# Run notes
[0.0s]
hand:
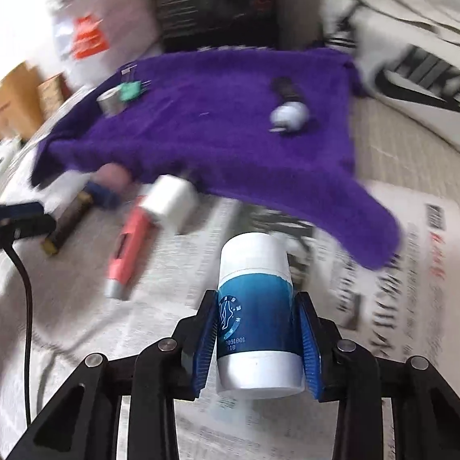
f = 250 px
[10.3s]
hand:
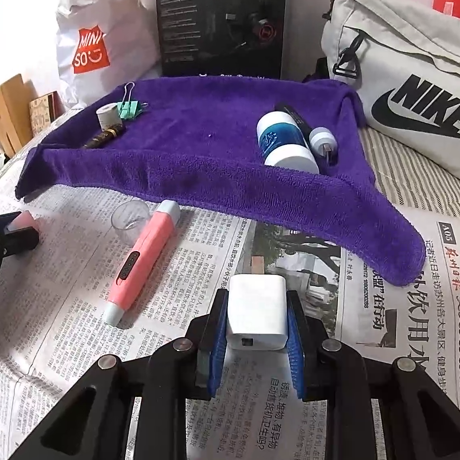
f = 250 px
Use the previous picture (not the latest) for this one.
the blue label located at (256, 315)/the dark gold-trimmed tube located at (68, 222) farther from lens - the dark gold-trimmed tube
